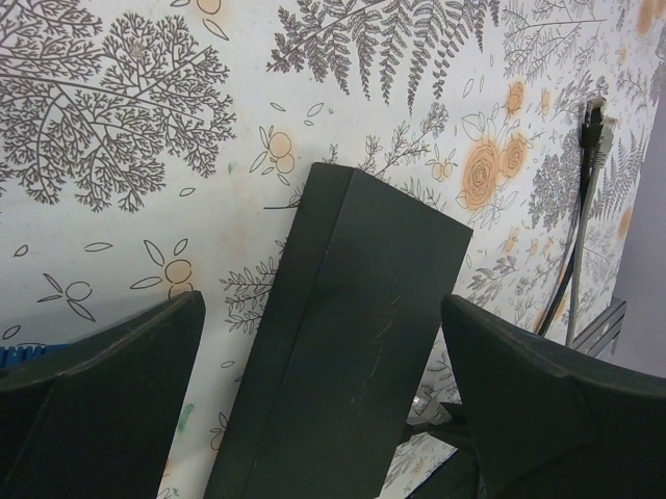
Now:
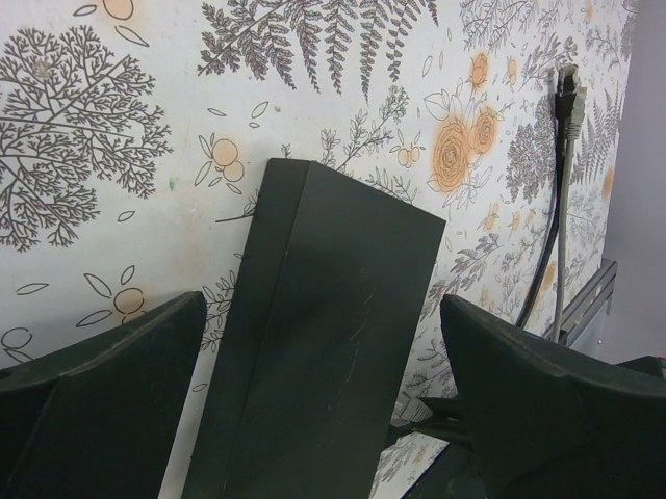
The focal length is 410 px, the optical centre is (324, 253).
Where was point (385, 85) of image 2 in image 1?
[428, 101]
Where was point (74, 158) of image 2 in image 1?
[151, 133]
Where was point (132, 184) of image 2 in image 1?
[196, 163]
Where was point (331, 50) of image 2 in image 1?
[384, 63]
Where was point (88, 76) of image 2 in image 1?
[174, 60]
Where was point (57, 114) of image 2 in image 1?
[143, 92]
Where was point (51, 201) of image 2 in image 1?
[126, 169]
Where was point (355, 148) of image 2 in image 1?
[394, 156]
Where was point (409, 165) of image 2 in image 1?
[441, 180]
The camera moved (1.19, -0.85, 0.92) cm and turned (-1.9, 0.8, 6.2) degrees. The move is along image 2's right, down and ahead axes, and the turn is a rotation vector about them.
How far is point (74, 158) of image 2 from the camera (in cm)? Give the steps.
In image 1: (151, 133)
Lens distortion: small
Corrected for the turn = (151, 133) rotated by (1.9, -0.8, -6.2) degrees = (130, 137)
Shift in x = 130 - 74 = 56 px
Pixels from centre = 130 - 324 = -194 px
Depth = (focal length * move right - pixels from centre * move ahead) / shift = (410 * 1.19 - (-194) * 0.92) / 56 = (487.9 - (-178.48)) / 56 = 666.38 / 56 = 11.9 cm
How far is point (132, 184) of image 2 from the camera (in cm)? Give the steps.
In image 1: (196, 163)
Lens distortion: small
Corrected for the turn = (196, 163) rotated by (1.9, -0.8, -6.2) degrees = (179, 163)
Shift in x = 179 - 132 = 47 px
Pixels from centre = 179 - 324 = -145 px
Depth = (focal length * move right - pixels from centre * move ahead) / shift = (410 * 1.19 - (-145) * 0.92) / 47 = (487.9 - (-133.4)) / 47 = 621.3 / 47 = 13.2 cm
